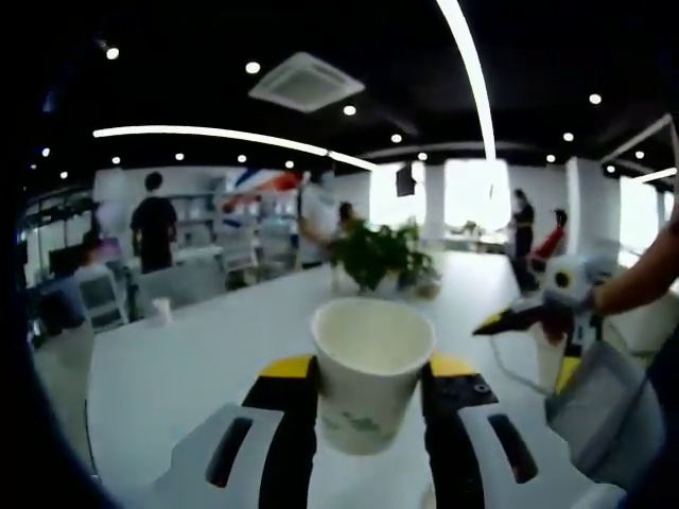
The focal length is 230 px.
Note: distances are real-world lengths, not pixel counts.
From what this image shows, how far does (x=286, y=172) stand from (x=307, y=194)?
4.880 meters

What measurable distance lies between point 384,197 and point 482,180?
2.591 m

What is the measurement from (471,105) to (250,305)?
3733 millimetres

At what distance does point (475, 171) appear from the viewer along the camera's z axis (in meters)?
4.464

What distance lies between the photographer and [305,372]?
90 millimetres

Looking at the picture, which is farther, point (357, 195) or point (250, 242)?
point (357, 195)

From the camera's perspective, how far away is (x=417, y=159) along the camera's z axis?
520.3cm

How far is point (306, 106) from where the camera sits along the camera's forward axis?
2.155m

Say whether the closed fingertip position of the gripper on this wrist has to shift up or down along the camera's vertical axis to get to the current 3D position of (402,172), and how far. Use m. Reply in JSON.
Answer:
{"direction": "up", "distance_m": 0.943}

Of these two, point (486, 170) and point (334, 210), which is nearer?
point (334, 210)

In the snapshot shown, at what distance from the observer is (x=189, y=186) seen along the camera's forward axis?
3.520 metres

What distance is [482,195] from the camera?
14.713 feet

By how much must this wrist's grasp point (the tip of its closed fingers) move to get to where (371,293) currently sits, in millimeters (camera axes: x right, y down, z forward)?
(42, 78, 760)

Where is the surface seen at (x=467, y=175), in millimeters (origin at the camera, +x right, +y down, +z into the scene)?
(2465, -1989, 4602)

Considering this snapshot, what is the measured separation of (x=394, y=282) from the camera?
844 millimetres

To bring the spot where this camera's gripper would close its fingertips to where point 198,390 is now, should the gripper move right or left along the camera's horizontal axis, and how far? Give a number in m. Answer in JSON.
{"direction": "left", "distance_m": 0.334}

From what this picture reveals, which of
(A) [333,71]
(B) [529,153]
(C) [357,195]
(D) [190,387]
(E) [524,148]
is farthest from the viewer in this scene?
(C) [357,195]

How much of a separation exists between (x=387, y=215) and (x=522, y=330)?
577.1cm

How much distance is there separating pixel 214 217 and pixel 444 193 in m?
5.292

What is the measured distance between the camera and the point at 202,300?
32.01 inches

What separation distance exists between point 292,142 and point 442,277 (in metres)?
3.725

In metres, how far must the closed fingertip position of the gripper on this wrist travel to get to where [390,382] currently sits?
0.043

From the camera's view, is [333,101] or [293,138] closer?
[333,101]

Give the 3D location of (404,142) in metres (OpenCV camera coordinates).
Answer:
(0.943, -2.595, 4.424)

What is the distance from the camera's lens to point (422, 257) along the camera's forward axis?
32.49 inches

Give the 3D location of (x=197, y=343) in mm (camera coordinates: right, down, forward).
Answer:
(-471, 237, 488)

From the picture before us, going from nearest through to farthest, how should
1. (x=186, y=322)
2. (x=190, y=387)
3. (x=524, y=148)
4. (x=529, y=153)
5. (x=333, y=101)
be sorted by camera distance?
(x=190, y=387) → (x=186, y=322) → (x=333, y=101) → (x=524, y=148) → (x=529, y=153)
